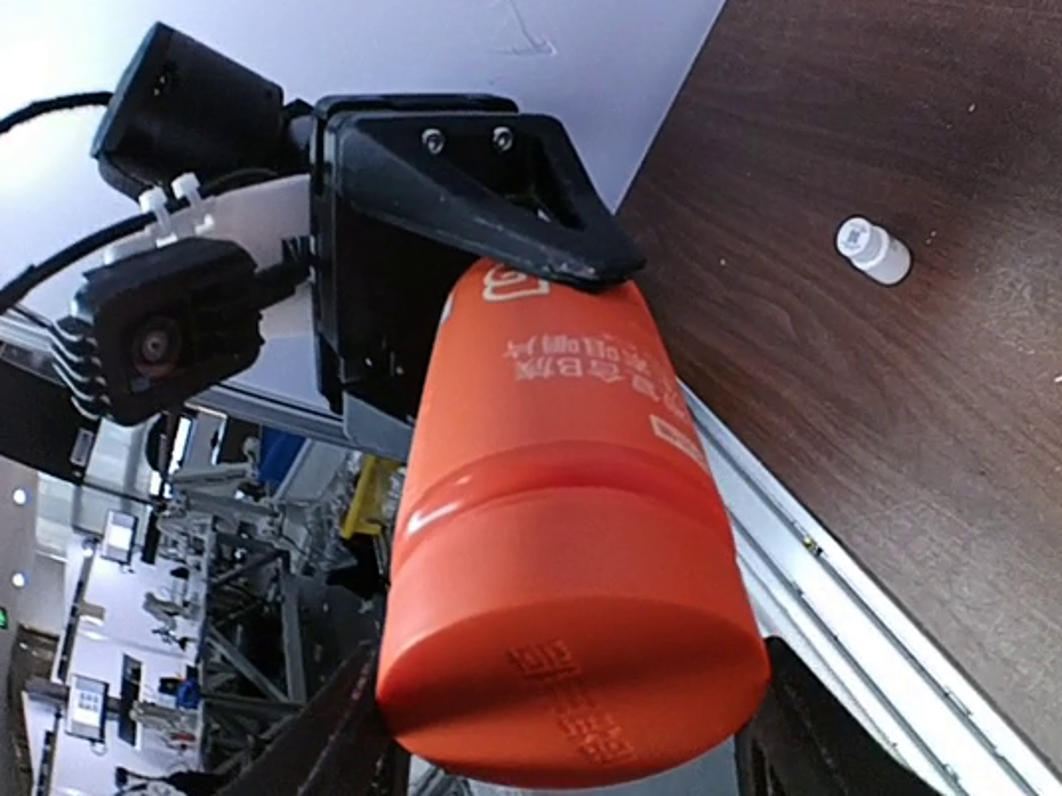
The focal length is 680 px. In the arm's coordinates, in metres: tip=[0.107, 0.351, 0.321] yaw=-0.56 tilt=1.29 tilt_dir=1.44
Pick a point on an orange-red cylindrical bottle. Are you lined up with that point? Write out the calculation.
Orange-red cylindrical bottle: at (572, 636)
Going straight down, the gripper lands at: (572, 675)
Gap right in the picture: about 0.029 m
Gap up in the picture: about 0.001 m
Picture right, in the arm's axes = (cos(yaw), sin(yaw)) = (cos(-0.56), sin(-0.56)) = (0.847, -0.531)
Picture up, in the arm's axes = (-sin(yaw), cos(yaw)) = (0.531, 0.847)
Move = gap right * picture right + gap up * picture up = 0.029 * (0.847, -0.531) + 0.001 * (0.531, 0.847) = (0.025, -0.015) m
Target = tip + move = (0.107, 0.351) + (0.025, -0.015) = (0.132, 0.336) m
Distance to move = sqrt(0.025^2 + (-0.015)^2) = 0.029 m
Lined up (within 0.02 m)? 0.029 >= 0.02, so no
